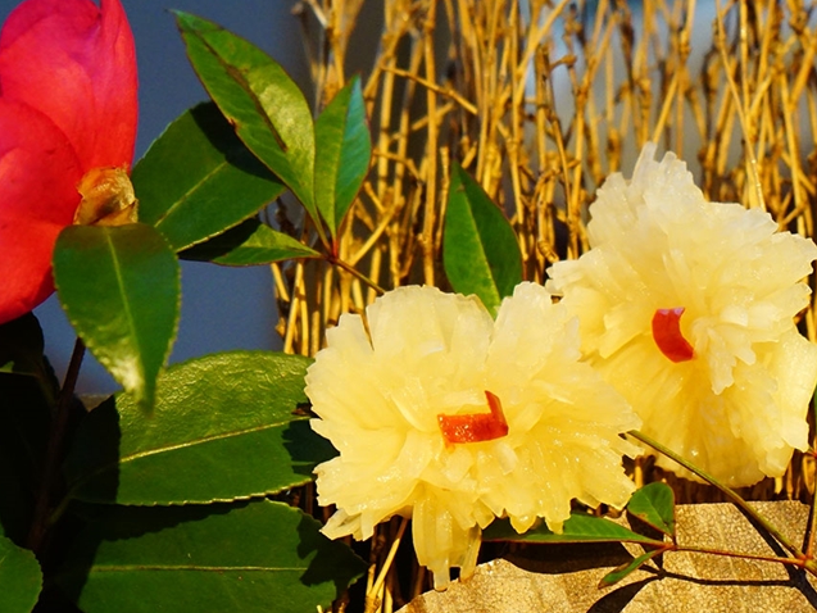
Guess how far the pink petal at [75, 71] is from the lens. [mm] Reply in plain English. The camera is separated from the pink petal at [75, 71] by 256 mm.
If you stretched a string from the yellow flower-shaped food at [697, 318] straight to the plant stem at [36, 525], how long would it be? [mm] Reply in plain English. distance from the yellow flower-shaped food at [697, 318] to the plant stem at [36, 525] is roughly 128 mm
